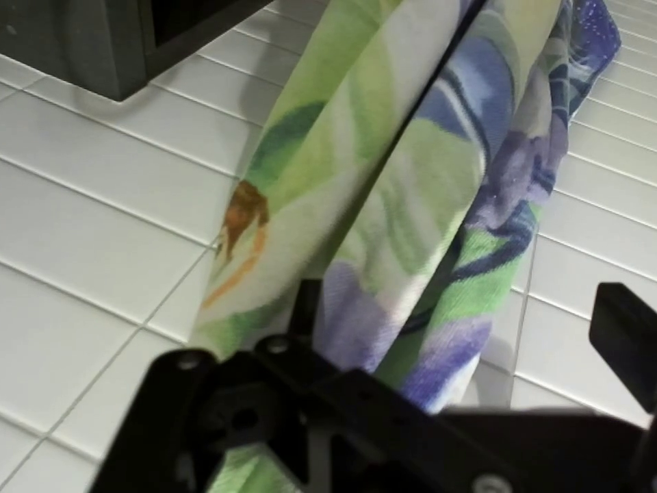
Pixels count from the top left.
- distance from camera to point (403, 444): 7.7 centimeters.
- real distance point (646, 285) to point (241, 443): 39.5 centimeters.
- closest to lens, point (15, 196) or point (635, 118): Point (15, 196).
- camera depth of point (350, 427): 8.4 centimeters.
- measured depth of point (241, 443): 11.7 centimeters.
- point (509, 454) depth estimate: 8.3 centimeters.
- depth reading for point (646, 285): 39.4 centimeters.
